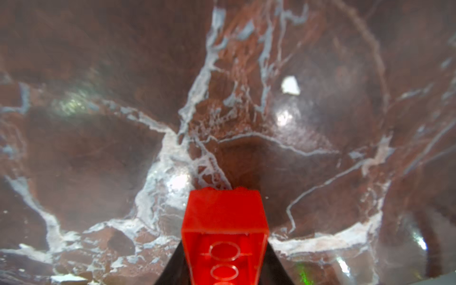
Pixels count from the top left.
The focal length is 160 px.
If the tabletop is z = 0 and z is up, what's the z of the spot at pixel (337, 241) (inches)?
It's 0.0 inches up.
